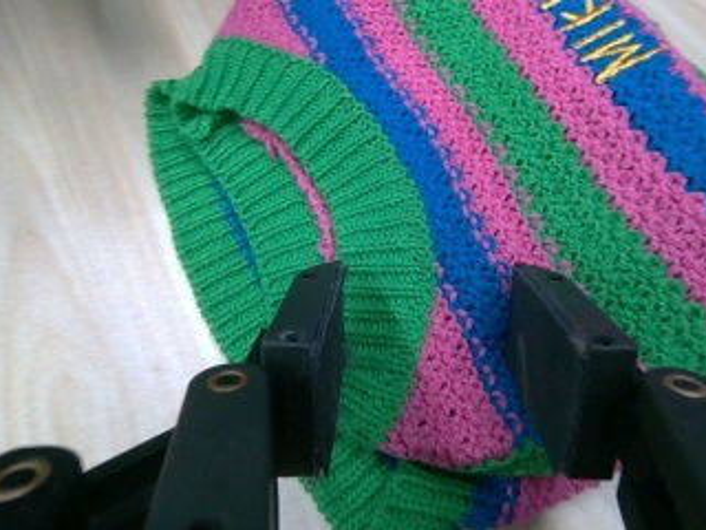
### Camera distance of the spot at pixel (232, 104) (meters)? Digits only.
0.124

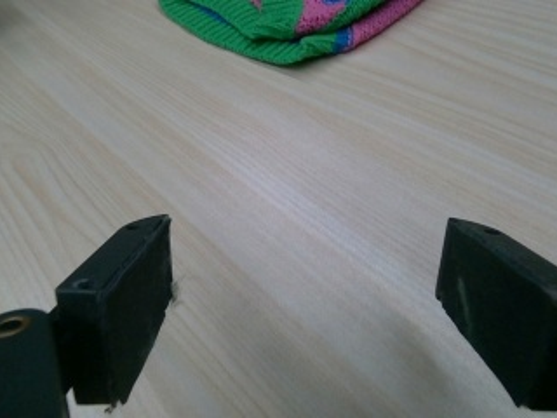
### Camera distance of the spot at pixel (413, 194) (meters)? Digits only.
0.148

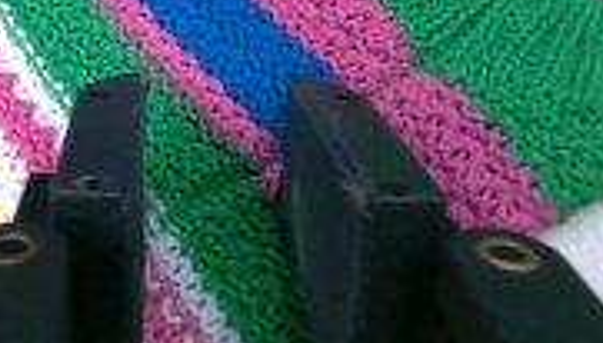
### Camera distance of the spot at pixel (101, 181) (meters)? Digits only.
0.071

